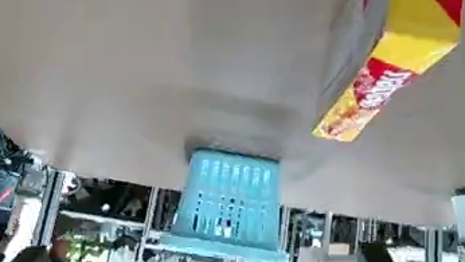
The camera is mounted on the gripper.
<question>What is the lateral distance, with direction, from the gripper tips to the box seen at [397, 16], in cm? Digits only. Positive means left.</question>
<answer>-8.5</answer>
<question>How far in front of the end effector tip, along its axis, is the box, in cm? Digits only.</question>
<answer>10.3</answer>
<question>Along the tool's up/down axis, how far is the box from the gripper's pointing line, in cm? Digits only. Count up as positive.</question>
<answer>6.7</answer>
